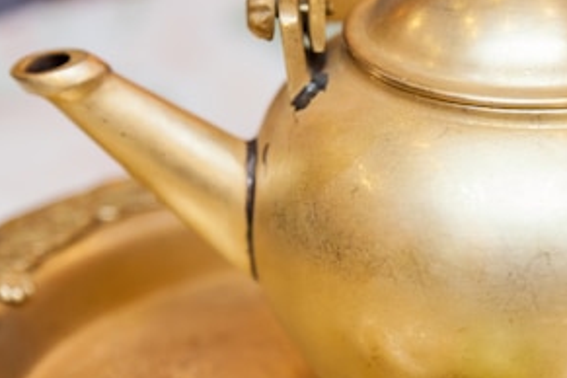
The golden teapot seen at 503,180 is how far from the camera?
456 millimetres
